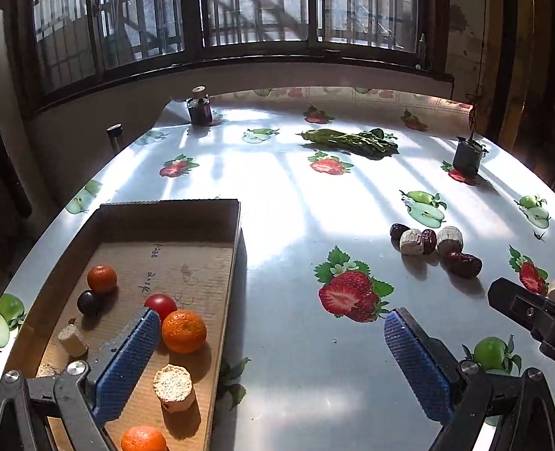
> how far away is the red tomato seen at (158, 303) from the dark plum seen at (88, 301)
About 3.4 inches.
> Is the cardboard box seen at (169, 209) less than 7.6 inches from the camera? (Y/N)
N.
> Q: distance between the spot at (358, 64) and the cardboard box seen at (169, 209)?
About 48.1 inches.
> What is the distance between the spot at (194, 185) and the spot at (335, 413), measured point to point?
About 14.1 inches.
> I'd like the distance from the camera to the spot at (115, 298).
About 9.4 inches.
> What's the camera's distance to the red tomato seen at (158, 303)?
About 8.1 inches.
